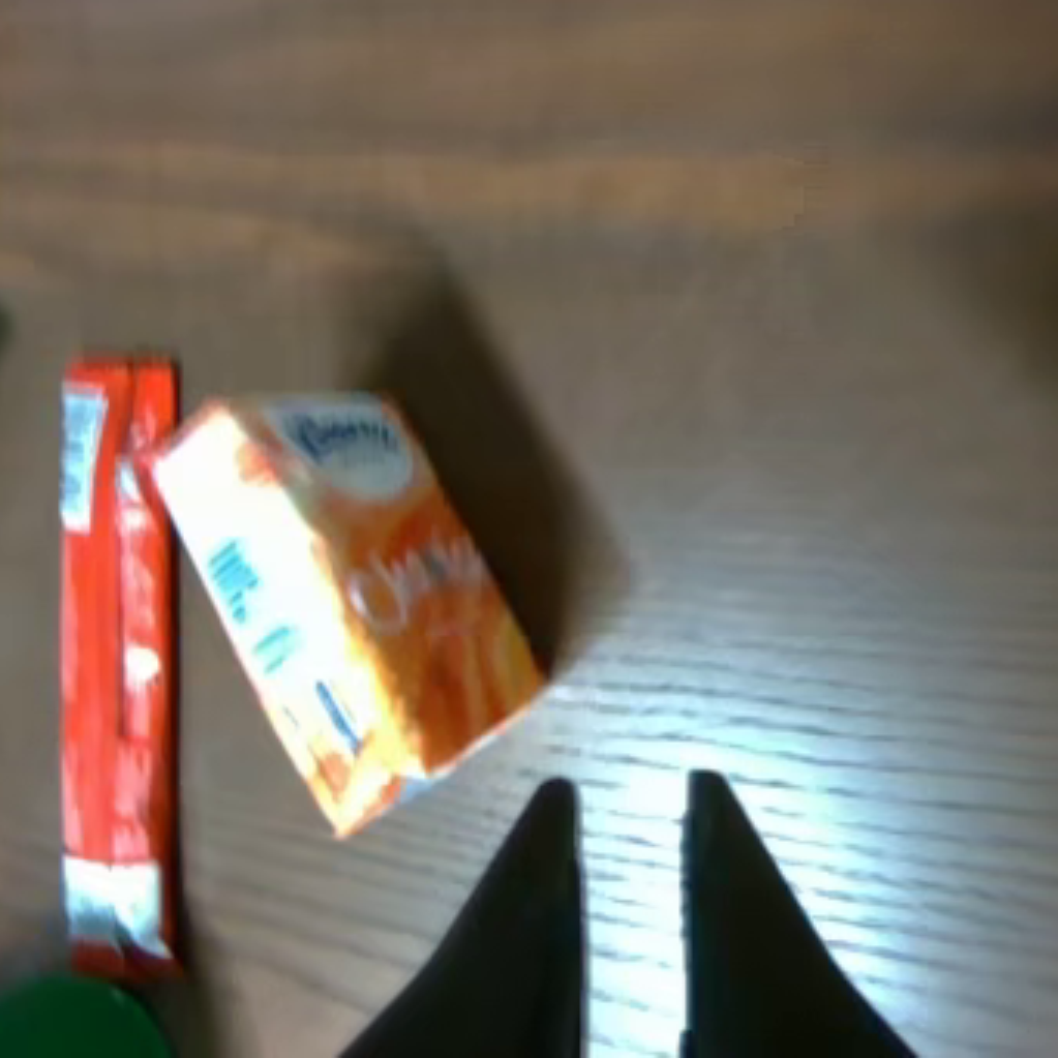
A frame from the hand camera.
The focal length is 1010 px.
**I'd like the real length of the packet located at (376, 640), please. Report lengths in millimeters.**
72 millimeters

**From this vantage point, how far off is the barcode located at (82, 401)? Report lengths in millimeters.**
248 millimeters

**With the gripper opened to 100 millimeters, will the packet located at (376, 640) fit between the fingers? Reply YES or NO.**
YES

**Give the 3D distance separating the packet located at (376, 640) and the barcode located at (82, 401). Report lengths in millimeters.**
130 millimeters

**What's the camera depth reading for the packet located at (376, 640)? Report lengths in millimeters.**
170 millimeters

